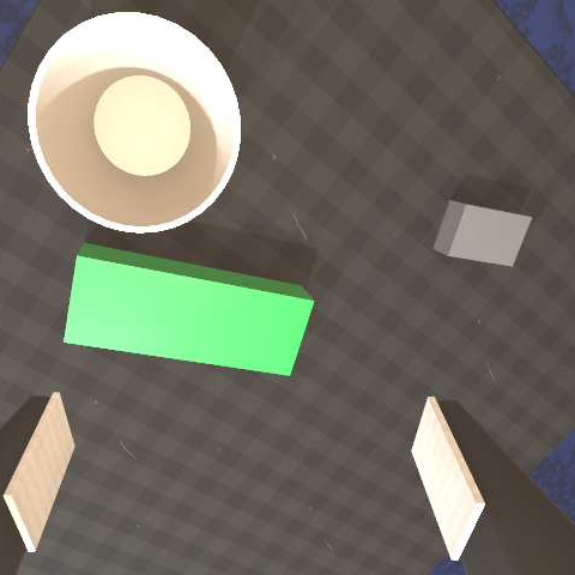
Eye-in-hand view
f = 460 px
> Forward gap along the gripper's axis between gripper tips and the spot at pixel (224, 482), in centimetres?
17.1 cm ahead.
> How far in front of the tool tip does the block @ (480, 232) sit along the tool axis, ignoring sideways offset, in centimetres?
That'd be 22.9 cm.
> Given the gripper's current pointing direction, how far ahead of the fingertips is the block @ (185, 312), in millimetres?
Roughly 173 mm ahead of the tips.
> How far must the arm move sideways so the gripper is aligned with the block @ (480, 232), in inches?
6.6 in to the right, approximately.
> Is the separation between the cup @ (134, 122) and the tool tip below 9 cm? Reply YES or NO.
NO
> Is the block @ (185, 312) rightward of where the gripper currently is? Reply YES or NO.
NO
